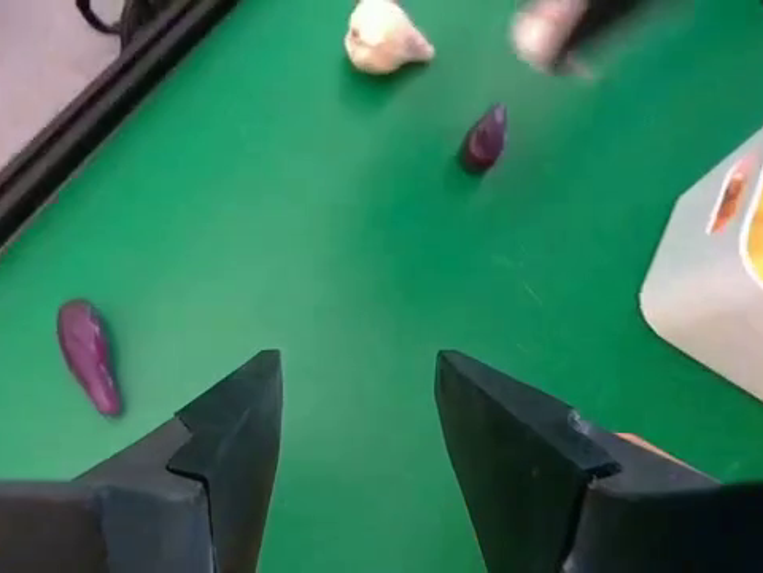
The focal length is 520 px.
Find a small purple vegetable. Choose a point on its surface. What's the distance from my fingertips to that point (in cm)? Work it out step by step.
Where the fingertips would meet: at (365, 381), depth ≈ 11.0 cm
Small purple vegetable: at (81, 325), depth ≈ 24.9 cm
Forward = object depth − fingertip depth = 24.9 − 11.0 = 13.9 cm
Right of the fingertips ≈ -12.4 cm
Down from the fingertips ≈ -0.3 cm
Total distance = √(forward² + right² + down²) = √(13.9² + (-12.4)² + (-0.3)²) = 18.6 cm
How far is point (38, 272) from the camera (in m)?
0.275
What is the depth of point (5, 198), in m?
0.271
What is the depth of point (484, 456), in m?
0.087
